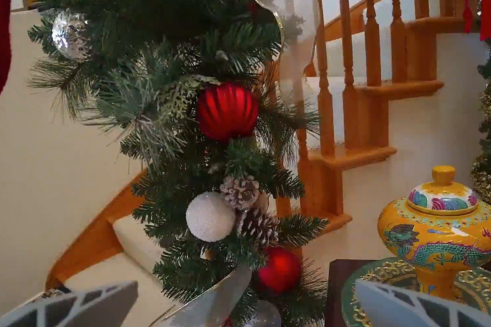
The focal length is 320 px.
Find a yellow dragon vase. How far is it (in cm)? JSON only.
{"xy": [442, 230], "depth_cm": 32.5}
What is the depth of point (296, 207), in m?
1.080
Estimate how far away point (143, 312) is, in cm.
138.5
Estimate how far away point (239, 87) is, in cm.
36.4
